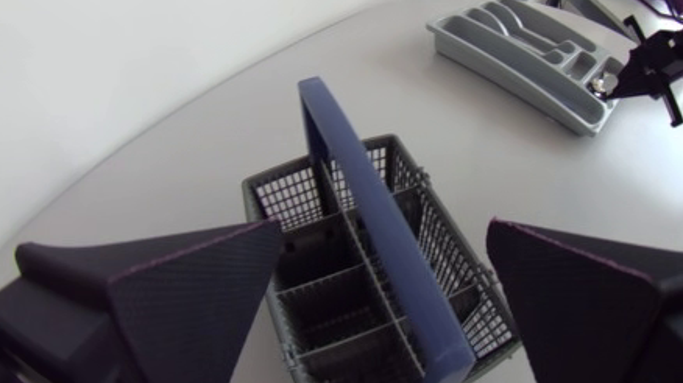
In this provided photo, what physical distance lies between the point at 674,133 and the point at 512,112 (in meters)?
0.355

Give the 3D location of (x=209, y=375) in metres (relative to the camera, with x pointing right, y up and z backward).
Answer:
(-0.034, -0.047, -0.077)

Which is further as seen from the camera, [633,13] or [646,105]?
[633,13]

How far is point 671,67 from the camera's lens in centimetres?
25.7

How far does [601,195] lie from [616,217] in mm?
40

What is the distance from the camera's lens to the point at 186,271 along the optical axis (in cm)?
7.0

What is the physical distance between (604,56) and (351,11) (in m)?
0.572

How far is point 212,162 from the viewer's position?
485 millimetres

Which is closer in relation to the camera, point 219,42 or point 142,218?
point 142,218

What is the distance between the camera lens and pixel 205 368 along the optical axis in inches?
2.95

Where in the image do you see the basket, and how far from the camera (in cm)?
(367, 338), 23.1 cm

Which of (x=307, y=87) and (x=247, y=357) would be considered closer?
(x=307, y=87)

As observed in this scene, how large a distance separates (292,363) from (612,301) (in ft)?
0.656

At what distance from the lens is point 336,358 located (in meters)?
0.238

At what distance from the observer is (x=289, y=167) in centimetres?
31.2

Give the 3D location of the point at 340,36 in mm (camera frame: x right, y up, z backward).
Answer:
(-7, 314, -671)

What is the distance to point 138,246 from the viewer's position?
69 mm

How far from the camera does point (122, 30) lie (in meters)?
0.426
